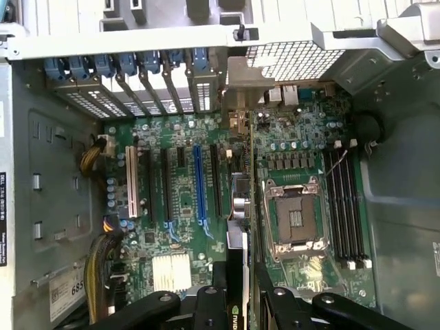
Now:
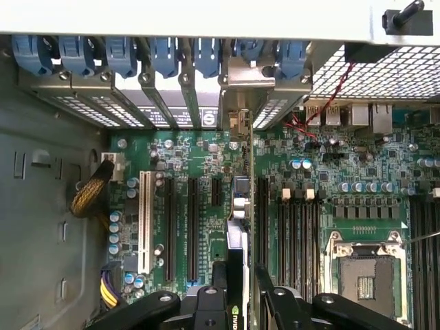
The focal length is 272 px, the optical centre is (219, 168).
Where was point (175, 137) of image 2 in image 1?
[149, 122]
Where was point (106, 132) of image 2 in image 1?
[100, 123]
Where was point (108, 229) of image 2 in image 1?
[106, 190]
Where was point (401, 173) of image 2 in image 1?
[315, 134]
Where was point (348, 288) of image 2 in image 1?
[282, 220]
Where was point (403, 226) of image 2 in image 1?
[319, 172]
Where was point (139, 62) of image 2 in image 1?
[115, 68]
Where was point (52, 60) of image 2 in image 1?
[65, 71]
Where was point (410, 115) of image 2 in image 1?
[317, 92]
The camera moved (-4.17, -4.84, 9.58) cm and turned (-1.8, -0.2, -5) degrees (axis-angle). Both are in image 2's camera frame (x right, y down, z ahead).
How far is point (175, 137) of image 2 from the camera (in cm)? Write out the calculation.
In image 1: (149, 122)
Lens distortion: small
Corrected for the turn = (149, 122) rotated by (1.8, 0.2, 5) degrees = (154, 107)
Parallax in y = 107 − 137 = -30 px
Pixels from centre = 107 − 168 = -61 px
Depth = (focal length × move down − pixels from centre × move ahead) ÷ parallax = (272 × (-4.84) − (-61) × 9.58) ÷ (-30) = (-1316.48 − (-584.38)) ÷ (-30) = -732.1 ÷ (-30) = 24.4 cm
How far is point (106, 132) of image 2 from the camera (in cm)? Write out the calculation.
In image 1: (100, 123)
Lens distortion: small
Corrected for the turn = (100, 123) rotated by (1.8, 0.2, 5) degrees = (105, 104)
Parallax in y = 104 − 132 = -28 px
Pixels from centre = 104 − 168 = -64 px
Depth = (focal length × move down − pixels from centre × move ahead) ÷ parallax = (272 × (-4.84) − (-64) × 9.58) ÷ (-28) = (-1316.48 − (-613.12)) ÷ (-28) = -703.36 ÷ (-28) = 25.1 cm
